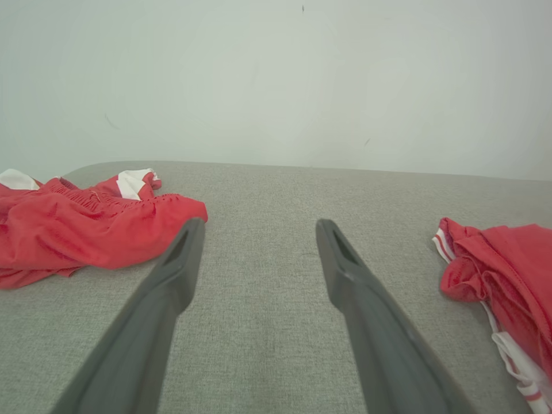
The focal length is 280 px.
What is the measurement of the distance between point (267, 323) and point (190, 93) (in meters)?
0.525

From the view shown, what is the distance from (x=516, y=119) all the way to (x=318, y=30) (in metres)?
0.499

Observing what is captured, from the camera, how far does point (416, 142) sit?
2.209 ft

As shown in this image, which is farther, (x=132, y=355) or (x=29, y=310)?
(x=29, y=310)

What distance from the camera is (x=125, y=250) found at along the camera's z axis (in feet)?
0.730

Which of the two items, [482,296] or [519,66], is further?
[519,66]

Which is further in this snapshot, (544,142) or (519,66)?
(544,142)

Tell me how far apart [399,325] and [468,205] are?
40.4cm

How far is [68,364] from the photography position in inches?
6.64

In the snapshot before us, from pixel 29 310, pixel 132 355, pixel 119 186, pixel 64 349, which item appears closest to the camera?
pixel 132 355

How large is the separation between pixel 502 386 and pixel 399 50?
0.590 metres

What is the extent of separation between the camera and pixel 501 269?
22.3cm

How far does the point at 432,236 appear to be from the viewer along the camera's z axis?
31.5 cm

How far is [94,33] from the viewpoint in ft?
1.668

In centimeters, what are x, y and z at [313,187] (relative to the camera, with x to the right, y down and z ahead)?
(5.2, -2.7, 39.8)

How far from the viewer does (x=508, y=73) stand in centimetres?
61.6

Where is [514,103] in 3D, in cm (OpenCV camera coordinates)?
(52.8, -22.9, 64.8)

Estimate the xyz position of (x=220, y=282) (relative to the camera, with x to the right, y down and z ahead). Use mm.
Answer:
(-48, 65, 235)

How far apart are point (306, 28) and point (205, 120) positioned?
0.879 ft

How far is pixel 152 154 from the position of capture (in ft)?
2.065

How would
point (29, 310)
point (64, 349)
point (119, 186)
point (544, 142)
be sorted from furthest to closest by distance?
point (544, 142)
point (119, 186)
point (29, 310)
point (64, 349)

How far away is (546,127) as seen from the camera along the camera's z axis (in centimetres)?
68.0

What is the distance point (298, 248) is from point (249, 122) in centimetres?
41.8
